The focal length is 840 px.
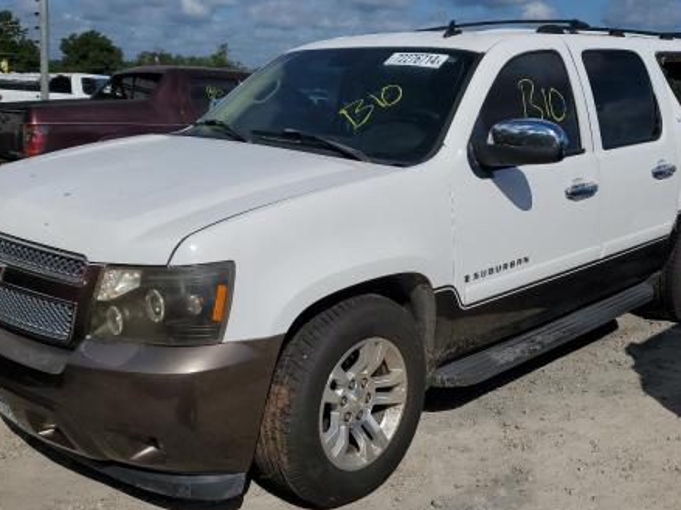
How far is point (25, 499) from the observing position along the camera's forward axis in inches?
136

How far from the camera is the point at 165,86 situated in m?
9.53

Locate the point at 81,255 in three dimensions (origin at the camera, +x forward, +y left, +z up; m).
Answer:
(2.89, 0.89, 0.00)

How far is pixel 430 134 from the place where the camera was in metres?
3.76

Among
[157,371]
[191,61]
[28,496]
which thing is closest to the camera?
[157,371]

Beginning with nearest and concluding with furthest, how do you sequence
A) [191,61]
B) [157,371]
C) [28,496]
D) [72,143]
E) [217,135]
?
[157,371] < [28,496] < [217,135] < [72,143] < [191,61]

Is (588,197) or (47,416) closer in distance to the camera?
(47,416)

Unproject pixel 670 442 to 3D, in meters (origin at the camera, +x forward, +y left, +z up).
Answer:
(4.09, -1.63, -0.93)

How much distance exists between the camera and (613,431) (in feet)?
13.8

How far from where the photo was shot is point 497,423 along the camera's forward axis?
4.26 meters

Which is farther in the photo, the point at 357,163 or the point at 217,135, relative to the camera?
the point at 217,135

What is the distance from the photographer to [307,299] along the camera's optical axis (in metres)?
3.03

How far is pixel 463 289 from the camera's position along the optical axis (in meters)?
3.77

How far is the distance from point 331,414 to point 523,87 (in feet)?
6.45

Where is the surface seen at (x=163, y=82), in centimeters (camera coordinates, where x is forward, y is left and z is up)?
(955, 200, 195)

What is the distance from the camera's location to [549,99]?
4.36 metres

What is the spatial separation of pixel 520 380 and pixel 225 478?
2.36 m

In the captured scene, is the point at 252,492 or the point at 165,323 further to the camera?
the point at 252,492

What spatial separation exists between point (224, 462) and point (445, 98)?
196 centimetres

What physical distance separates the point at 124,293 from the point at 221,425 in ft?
1.82

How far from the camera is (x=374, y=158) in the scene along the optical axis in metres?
3.70

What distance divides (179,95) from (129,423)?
23.8 ft

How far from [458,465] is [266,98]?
2152mm
